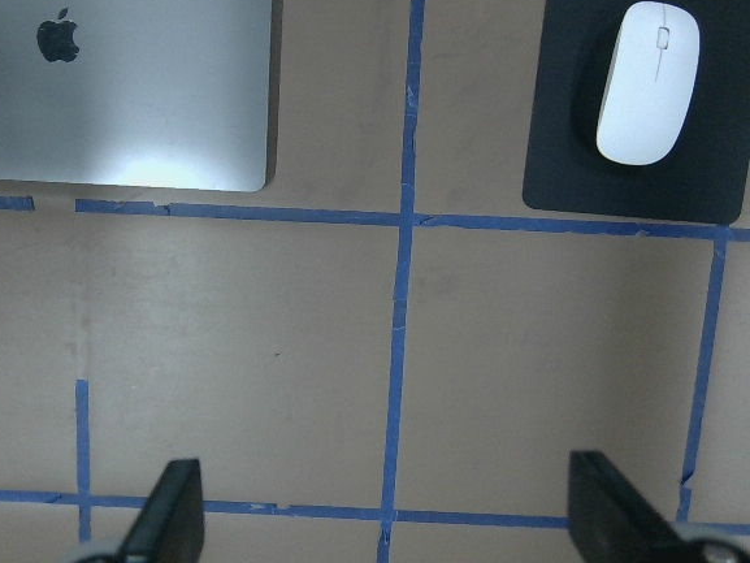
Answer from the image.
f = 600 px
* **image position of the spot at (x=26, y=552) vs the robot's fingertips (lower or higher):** Lower
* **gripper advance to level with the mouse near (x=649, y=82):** 27.3 centimeters
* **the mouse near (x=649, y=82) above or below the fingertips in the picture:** Above
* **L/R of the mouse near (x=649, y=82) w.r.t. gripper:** Right
